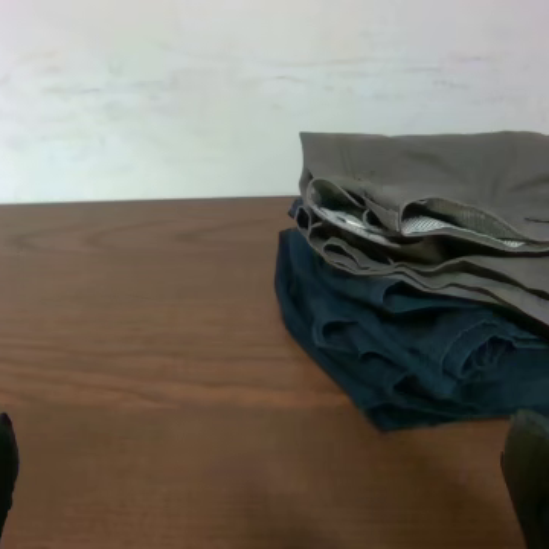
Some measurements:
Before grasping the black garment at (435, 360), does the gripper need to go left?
nope
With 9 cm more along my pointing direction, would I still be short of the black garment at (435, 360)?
yep
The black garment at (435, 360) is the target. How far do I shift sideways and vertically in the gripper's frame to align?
11.6 cm right; 11.5 cm down
